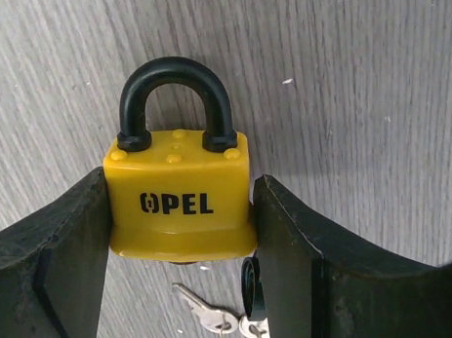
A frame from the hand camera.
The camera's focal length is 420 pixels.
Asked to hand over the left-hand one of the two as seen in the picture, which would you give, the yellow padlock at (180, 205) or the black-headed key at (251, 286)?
the yellow padlock
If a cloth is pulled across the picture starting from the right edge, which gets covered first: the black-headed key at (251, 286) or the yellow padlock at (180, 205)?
the black-headed key
